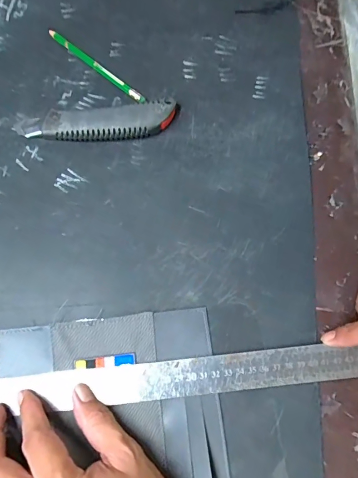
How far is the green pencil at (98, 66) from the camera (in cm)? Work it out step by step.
Opposite edges: (48, 31), (145, 102)
Actual size across the line of sight ≈ 12.6 cm
Size in pixels = √((145 − 48)² + (102 − 31)²) = 120 px
Focal length ≈ 360 px
Distance = focal length × actual size / size in pixels = 360 × 12.6 / 120 = 37.8 cm
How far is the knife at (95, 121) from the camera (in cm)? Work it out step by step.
Opposite edges: (15, 130), (174, 117)
Actual size across the line of sight ≈ 15.7 cm
Size in pixels = √((174 − 15)² + (130 − 117)²) = 160 px
Distance = focal length × actual size / size in pixels = 360 × 15.7 / 160 = 35.3 cm
